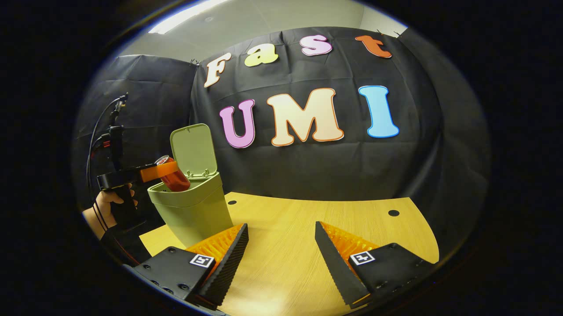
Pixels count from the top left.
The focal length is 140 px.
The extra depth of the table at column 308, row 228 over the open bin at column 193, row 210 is 7.6 in.
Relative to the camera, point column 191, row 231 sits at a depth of 10.7 in.
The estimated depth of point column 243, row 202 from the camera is 28.2 in.
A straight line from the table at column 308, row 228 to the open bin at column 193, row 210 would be 15.4 in long.
